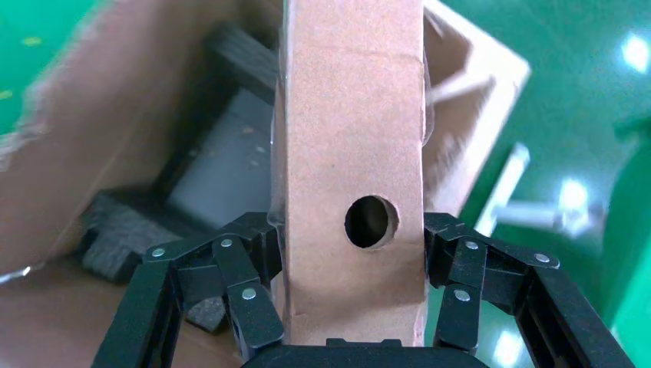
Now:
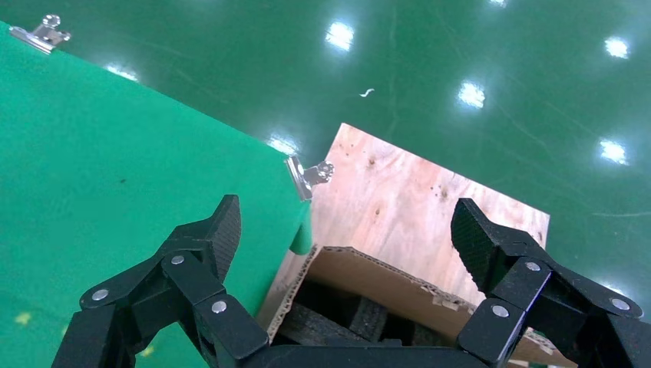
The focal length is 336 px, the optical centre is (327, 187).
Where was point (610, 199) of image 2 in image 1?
out of view
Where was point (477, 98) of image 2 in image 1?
out of view
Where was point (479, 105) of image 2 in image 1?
out of view
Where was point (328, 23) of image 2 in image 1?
out of view
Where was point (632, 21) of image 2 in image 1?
out of view
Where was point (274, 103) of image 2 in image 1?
out of view
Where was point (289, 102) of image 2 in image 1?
out of view
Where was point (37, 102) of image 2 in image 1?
out of view
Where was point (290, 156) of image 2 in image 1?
out of view
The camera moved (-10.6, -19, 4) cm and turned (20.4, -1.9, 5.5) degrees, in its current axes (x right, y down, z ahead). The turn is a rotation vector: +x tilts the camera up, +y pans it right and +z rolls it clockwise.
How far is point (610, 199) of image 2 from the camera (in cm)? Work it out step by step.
In image 1: out of view, so can't triangulate
Depth by eye ≈ 60.2 cm
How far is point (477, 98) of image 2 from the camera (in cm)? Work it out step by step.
In image 1: out of view, so can't triangulate
Depth by eye ≈ 62.5 cm
